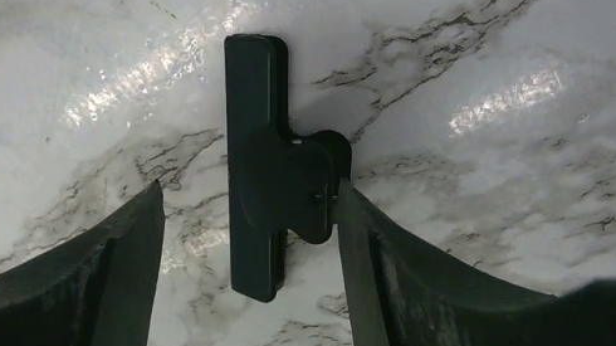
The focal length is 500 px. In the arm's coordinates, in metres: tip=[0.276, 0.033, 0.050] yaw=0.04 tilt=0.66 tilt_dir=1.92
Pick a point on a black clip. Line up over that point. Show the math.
Black clip: at (286, 176)
Where the gripper would land: (271, 173)
Error right in the picture ~ 0.006 m
Error up in the picture ~ -0.001 m
Picture right, in the arm's axes = (cos(yaw), sin(yaw)) = (cos(0.04), sin(0.04)) = (0.999, 0.040)
Picture up, in the arm's axes = (-sin(yaw), cos(yaw)) = (-0.040, 0.999)
Move = error right * picture right + error up * picture up = 0.006 * (0.999, 0.040) + (-0.001) * (-0.040, 0.999) = (0.006, -0.001) m
Goal = tip + move = (0.276, 0.033) + (0.006, -0.001) = (0.282, 0.032) m
Distance to move = sqrt(0.006**2 + (-0.001)**2) = 0.006 m
Lined up before the move (within 0.02 m)? 0.006 < 0.02, so yes
